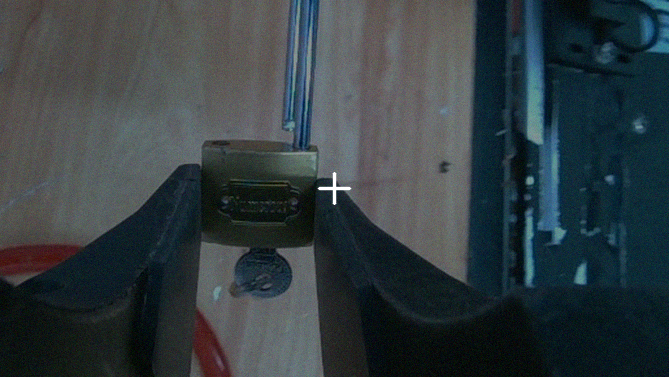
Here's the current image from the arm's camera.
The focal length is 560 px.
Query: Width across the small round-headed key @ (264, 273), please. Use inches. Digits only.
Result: 0.6
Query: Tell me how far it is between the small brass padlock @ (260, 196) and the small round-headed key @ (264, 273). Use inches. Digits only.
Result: 1.0
